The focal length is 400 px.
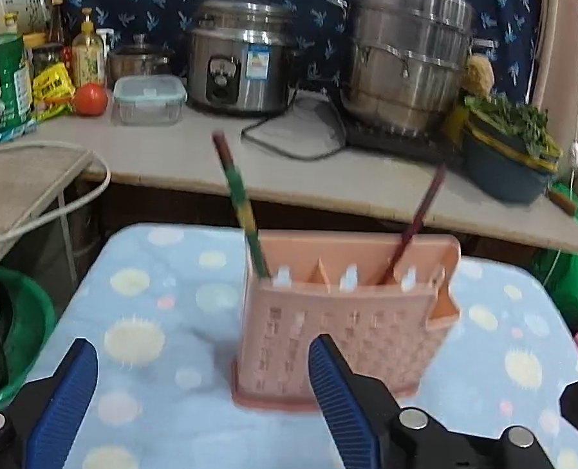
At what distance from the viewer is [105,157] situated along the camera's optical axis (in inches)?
23.93

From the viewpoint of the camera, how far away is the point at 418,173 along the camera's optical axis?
30.51 inches

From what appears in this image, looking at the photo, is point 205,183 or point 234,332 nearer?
point 234,332

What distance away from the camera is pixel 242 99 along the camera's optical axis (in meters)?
0.812

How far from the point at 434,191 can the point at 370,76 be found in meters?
0.525

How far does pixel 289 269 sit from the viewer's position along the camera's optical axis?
321 mm

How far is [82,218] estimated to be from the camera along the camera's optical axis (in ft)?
2.354

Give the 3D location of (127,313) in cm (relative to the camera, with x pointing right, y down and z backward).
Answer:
(-17.2, 8.7, -39.6)

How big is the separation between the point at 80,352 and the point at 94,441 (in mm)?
238

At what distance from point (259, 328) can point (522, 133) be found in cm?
65.5

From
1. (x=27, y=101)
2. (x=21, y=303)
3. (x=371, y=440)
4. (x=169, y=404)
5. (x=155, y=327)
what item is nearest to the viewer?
(x=371, y=440)

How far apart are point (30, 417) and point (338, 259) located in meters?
0.276

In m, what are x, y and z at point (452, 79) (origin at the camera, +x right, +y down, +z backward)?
(0.356, -0.315, -0.736)

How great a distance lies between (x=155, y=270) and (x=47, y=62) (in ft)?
2.191

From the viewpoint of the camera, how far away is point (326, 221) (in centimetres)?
65.8

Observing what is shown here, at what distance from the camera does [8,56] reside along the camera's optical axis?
53.1 cm

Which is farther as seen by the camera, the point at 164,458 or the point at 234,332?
the point at 234,332

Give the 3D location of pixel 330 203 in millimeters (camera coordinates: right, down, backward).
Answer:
(65, -47, -612)

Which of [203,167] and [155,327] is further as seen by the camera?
[203,167]

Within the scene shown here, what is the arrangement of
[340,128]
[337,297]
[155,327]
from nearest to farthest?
[337,297] → [155,327] → [340,128]

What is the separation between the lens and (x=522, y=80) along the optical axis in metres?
0.950

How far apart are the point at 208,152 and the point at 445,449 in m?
0.661

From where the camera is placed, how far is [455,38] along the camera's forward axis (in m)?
0.678
